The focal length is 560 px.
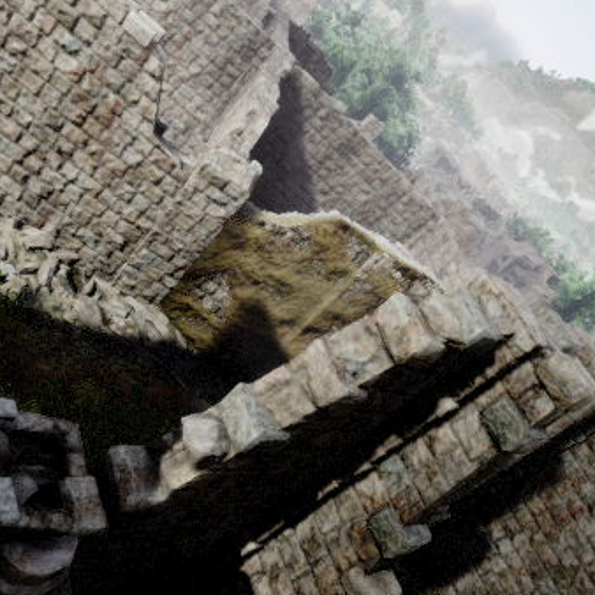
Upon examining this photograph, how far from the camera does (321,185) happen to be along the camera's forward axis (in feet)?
81.1

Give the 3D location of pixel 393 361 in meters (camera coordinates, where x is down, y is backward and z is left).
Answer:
(0.77, -6.47, -1.14)

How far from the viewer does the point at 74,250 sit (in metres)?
15.5

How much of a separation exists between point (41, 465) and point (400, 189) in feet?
69.2

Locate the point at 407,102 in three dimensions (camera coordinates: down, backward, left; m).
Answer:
(-23.52, -73.50, -13.98)

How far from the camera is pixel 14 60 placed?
13.4 metres

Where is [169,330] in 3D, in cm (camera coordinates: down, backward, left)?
(102, -1640, 358)

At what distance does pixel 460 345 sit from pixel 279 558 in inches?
204

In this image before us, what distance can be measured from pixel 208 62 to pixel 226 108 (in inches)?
62.8

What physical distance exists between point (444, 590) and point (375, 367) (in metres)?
13.2

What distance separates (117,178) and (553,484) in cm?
1411

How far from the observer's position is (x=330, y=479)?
857 cm

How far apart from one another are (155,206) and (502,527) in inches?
515

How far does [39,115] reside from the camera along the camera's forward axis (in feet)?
45.5

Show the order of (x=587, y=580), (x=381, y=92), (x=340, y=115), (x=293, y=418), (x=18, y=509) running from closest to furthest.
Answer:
(x=18, y=509), (x=293, y=418), (x=587, y=580), (x=340, y=115), (x=381, y=92)

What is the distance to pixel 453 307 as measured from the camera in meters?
6.92

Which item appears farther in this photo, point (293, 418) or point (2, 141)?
point (2, 141)

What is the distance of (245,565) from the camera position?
956 cm

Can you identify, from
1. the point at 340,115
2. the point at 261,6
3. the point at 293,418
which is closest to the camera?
the point at 293,418

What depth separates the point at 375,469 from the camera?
8.43 metres

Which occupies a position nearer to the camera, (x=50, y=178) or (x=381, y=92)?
(x=50, y=178)

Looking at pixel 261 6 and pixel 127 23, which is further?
pixel 261 6

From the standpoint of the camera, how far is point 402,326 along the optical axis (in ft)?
20.8
